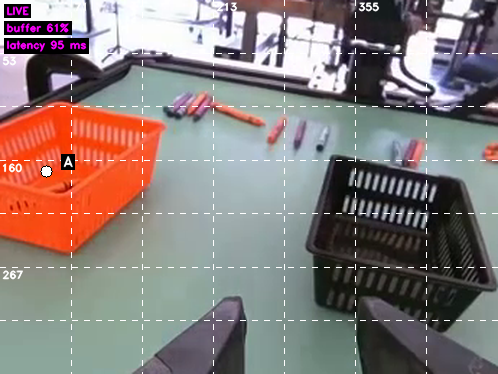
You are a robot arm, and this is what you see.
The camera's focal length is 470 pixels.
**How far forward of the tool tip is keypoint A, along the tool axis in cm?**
roughly 35 cm

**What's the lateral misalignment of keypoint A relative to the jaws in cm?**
left: 22 cm

